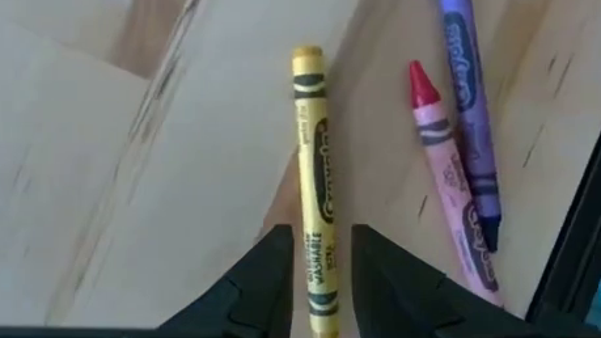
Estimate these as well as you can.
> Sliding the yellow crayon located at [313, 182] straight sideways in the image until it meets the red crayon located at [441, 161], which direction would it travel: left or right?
Right
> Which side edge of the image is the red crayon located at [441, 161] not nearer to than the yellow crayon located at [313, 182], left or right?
Left
